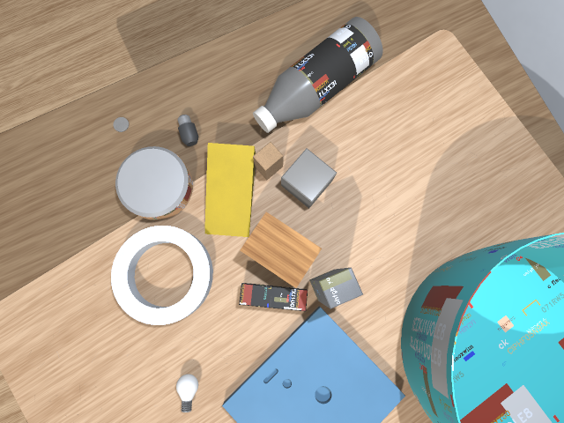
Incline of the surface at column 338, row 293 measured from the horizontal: 0 deg
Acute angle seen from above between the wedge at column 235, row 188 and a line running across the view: 86 deg
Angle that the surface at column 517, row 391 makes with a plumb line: 90 deg
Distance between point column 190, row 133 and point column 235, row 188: 3 in
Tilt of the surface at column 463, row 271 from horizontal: 89 deg
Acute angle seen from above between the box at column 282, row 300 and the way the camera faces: 87 deg
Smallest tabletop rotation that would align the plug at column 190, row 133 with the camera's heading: 22 deg
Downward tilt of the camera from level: 81 deg
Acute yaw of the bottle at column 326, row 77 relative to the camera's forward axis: 47 deg
